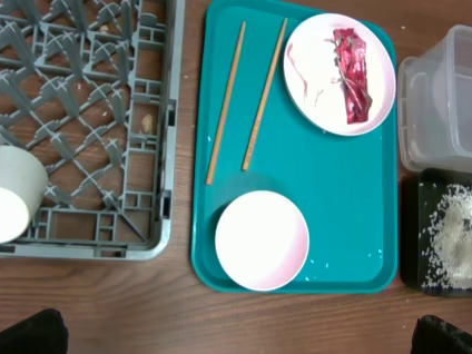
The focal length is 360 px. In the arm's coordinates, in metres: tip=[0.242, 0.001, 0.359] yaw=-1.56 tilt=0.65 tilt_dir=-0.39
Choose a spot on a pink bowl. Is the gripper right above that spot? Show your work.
Pink bowl: at (263, 228)
Where the gripper would land: (153, 266)
Error right in the image ~ 0.134 m
Error up in the image ~ 0.049 m
Image right, in the arm's axes = (cos(yaw), sin(yaw)) = (cos(-1.56), sin(-1.56)) = (0.011, -1.000)
Image up, in the arm's axes = (-sin(yaw), cos(yaw)) = (1.000, 0.011)
Move = error right * image right + error up * image up = 0.134 * (0.011, -1.000) + 0.049 * (1.000, 0.011) = (0.050, -0.133) m
Goal = tip + move = (0.242, 0.001) + (0.050, -0.133) = (0.292, -0.132) m
Distance to move = sqrt(0.050**2 + (-0.133)**2) = 0.142 m
Lined up (within 0.02 m)? 0.142 >= 0.02, so no
